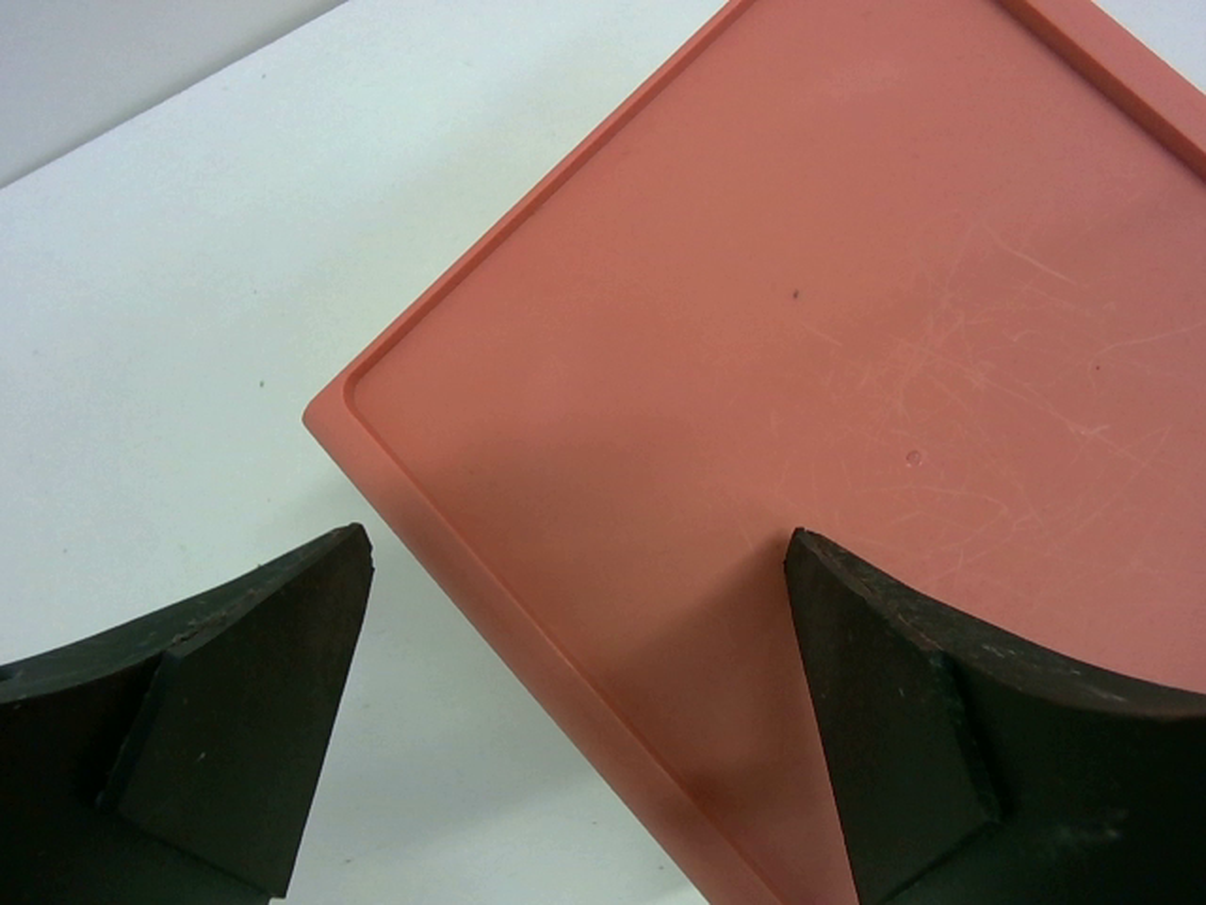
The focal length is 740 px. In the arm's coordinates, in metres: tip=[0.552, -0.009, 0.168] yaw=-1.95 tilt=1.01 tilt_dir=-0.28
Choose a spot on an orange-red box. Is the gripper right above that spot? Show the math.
Orange-red box: pixel (848, 321)
Where the gripper would land: (579, 545)
Error right in the picture ≈ 0.056 m
Error up in the picture ≈ 0.045 m
Picture right, in the arm's axes = (cos(yaw), sin(yaw)) = (cos(-1.95), sin(-1.95)) = (-0.370, -0.929)
Picture up, in the arm's axes = (-sin(yaw), cos(yaw)) = (0.929, -0.370)
Move = error right * picture right + error up * picture up = 0.056 * (-0.370, -0.929) + 0.045 * (0.929, -0.370) = (0.021, -0.069) m
Target = tip + move = (0.552, -0.009) + (0.021, -0.069) = (0.573, -0.078) m
Length of the move = sqrt(0.021^2 + (-0.069)^2) = 0.072 m
Lined up (within 0.02 m)? 0.072 >= 0.02, so no
